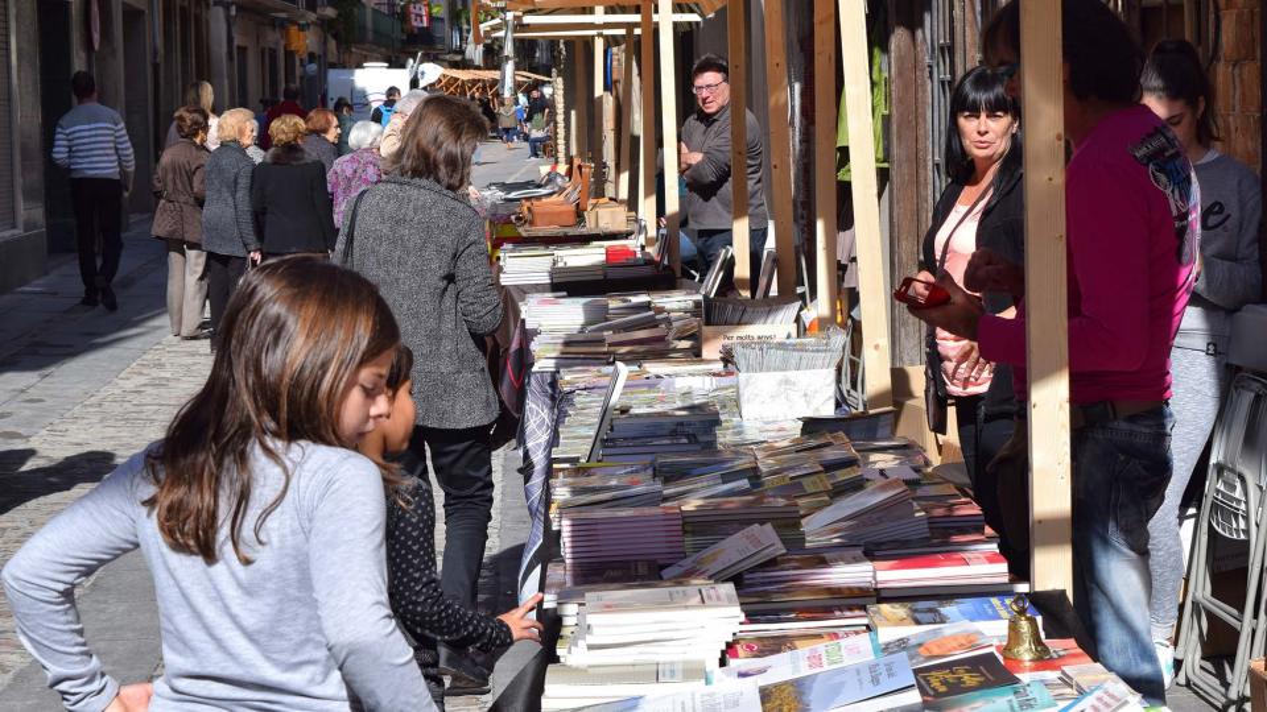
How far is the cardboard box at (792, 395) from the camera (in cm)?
478.1
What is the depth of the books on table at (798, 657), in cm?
275.2
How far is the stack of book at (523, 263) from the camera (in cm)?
854.7
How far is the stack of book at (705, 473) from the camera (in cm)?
379.9
